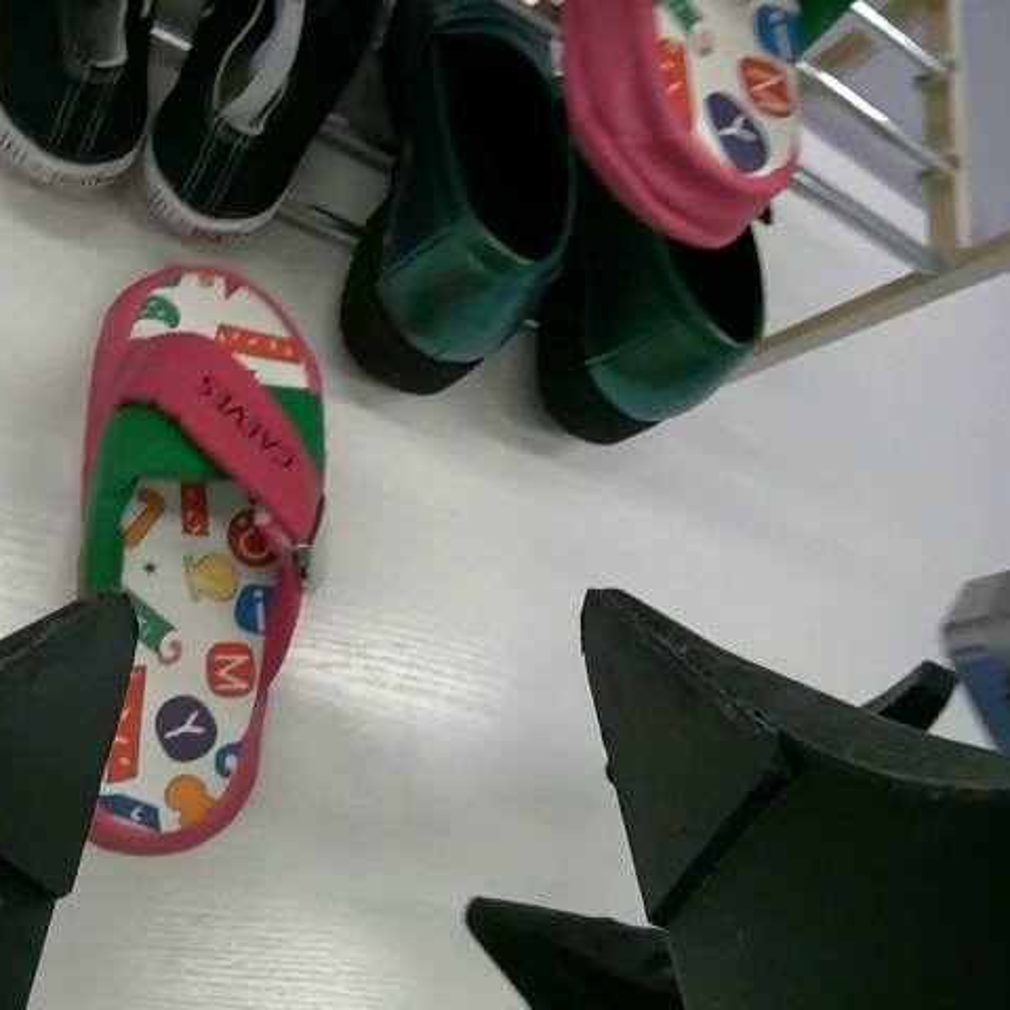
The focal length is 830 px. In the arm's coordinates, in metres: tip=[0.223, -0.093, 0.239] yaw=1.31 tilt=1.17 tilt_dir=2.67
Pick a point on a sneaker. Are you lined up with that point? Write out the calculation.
Sneaker: pixel (268, 68)
Spot straight below the gripper: (152, 663)
Offset right in the picture ≈ 0.021 m
Offset up in the picture ≈ 0.238 m
Picture right, in the arm's axes = (cos(yaw), sin(yaw)) = (cos(1.31), sin(1.31)) = (0.258, 0.966)
Picture up, in the arm's axes = (-sin(yaw), cos(yaw)) = (-0.966, 0.258)
Move = offset right · picture right + offset up · picture up = 0.021 · (0.258, 0.966) + 0.238 · (-0.966, 0.258) = (-0.224, 0.082) m
Target = tip + move = (0.223, -0.093) + (-0.224, 0.082) = (-0.001, -0.011) m
Length of the move = √((-0.224)² + 0.082²) = 0.239 m
Lined up (within 0.02 m)? 0.239 ≥ 0.02, so no
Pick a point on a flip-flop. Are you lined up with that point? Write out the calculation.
Flip-flop: pixel (203, 453)
Spot straight below the gripper: (152, 663)
Offset right in the picture ≈ 0.008 m
Offset up in the picture ≈ 0.077 m
Picture right, in the arm's axes = (cos(yaw), sin(yaw)) = (cos(1.31), sin(1.31)) = (0.258, 0.966)
Picture up, in the arm's axes = (-sin(yaw), cos(yaw)) = (-0.966, 0.258)
Move = offset right · picture right + offset up · picture up = 0.008 · (0.258, 0.966) + 0.077 · (-0.966, 0.258) = (-0.072, 0.028) m
Target = tip + move = (0.223, -0.093) + (-0.072, 0.028) = (0.151, -0.065) m
Length of the move = √((-0.072)² + 0.028²) = 0.077 m
Lined up (within 0.02 m)? 0.077 ≥ 0.02, so no
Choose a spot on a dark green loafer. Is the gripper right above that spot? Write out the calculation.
Dark green loafer: pixel (459, 251)
Spot straight below the gripper: (152, 663)
Offset right in the picture ≈ 0.097 m
Offset up in the picture ≈ 0.160 m
Picture right, in the arm's axes = (cos(yaw), sin(yaw)) = (cos(1.31), sin(1.31)) = (0.258, 0.966)
Picture up, in the arm's axes = (-sin(yaw), cos(yaw)) = (-0.966, 0.258)
Move = offset right · picture right + offset up · picture up = 0.097 · (0.258, 0.966) + 0.160 · (-0.966, 0.258) = (-0.130, 0.135) m
Target = tip + move = (0.223, -0.093) + (-0.130, 0.135) = (0.093, 0.042) m
Length of the move = √((-0.130)² + 0.135²) = 0.187 m
Lined up (within 0.02 m)? 0.187 ≥ 0.02, so no
